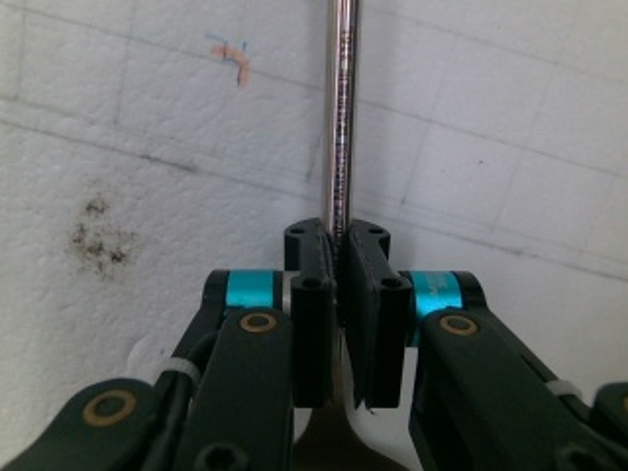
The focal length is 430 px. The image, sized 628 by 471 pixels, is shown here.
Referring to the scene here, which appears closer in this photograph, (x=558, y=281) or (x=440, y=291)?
(x=440, y=291)

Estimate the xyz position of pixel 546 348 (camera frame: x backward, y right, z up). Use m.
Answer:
(-0.119, 0.063, -0.031)

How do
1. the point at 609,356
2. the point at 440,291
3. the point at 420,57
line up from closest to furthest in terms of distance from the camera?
the point at 440,291 < the point at 420,57 < the point at 609,356

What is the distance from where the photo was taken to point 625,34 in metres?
0.10

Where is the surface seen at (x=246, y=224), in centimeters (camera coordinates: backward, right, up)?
(-10.6, -1.7, 0.3)

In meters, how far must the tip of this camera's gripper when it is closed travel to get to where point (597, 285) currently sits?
0.07

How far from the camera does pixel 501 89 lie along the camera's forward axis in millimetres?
101

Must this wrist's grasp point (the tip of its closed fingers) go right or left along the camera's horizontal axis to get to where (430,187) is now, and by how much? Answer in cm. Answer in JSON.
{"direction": "right", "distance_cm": 2.5}

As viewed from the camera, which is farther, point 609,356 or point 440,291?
point 609,356

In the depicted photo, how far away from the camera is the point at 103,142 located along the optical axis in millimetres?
99

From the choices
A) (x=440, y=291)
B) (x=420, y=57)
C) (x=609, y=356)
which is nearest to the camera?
(x=440, y=291)

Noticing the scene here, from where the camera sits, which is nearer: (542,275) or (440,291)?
(440,291)

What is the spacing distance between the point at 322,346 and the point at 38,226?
0.262 ft

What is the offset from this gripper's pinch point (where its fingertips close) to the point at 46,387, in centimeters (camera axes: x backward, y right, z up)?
(-0.1, -7.9, -3.5)

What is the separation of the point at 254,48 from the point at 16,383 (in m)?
0.11

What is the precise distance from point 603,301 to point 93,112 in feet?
0.45

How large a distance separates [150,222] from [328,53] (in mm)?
59

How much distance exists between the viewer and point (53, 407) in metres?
0.12

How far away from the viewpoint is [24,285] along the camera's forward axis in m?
0.11

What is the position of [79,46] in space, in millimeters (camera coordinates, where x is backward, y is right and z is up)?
(-93, -53, 43)

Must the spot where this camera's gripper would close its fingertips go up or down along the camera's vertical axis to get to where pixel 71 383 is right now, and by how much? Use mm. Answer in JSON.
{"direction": "down", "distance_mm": 34}

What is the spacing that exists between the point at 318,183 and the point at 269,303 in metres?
0.04

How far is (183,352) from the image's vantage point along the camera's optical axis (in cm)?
6.8

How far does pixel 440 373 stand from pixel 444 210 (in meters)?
0.05

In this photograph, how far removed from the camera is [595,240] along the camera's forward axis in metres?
0.11

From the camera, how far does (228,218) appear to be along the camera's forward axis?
105 mm

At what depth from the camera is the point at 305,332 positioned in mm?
73
